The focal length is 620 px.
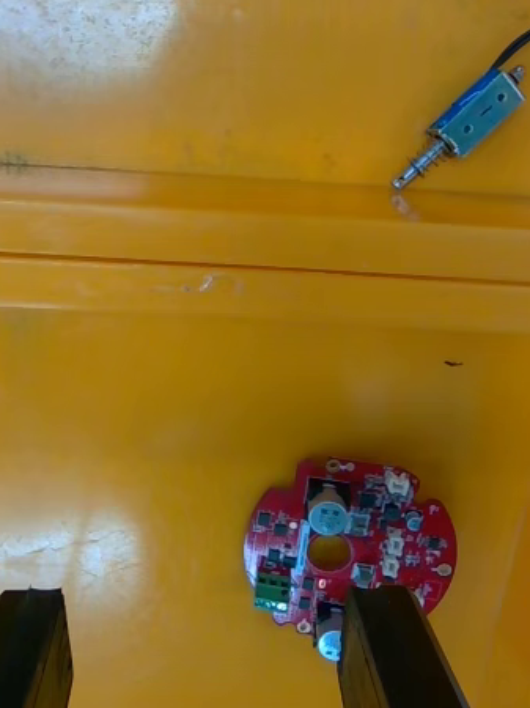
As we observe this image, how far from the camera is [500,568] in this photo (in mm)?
307

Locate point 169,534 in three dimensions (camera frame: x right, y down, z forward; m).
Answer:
(-0.043, 0.080, 0.279)

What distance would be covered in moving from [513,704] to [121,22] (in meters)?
0.34

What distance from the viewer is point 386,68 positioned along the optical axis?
0.22 metres

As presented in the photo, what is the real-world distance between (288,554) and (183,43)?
21.4 centimetres

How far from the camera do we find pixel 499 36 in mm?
223

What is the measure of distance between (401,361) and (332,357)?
0.03m

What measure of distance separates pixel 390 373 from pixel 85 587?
16.9cm

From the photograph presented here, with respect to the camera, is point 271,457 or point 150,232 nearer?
point 150,232

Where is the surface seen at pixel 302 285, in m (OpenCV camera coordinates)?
(0.011, -0.020, 0.178)

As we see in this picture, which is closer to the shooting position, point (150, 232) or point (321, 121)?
point (150, 232)

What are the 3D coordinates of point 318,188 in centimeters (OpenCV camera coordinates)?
(2.0, -6.2, 23.1)

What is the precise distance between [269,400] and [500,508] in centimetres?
12.1

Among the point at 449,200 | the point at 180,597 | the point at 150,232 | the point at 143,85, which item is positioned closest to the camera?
the point at 150,232

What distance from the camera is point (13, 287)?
0.548 ft

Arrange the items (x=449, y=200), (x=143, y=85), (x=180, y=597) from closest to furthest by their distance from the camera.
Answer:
(x=143, y=85), (x=449, y=200), (x=180, y=597)

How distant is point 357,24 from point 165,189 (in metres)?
0.09

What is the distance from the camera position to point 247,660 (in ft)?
1.02

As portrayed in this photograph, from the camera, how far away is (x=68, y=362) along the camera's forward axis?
0.24m

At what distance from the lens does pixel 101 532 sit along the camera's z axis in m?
0.28

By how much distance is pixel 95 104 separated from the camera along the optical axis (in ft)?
0.70

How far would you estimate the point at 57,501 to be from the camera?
26.7 centimetres

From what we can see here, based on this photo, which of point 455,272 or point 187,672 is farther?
point 187,672
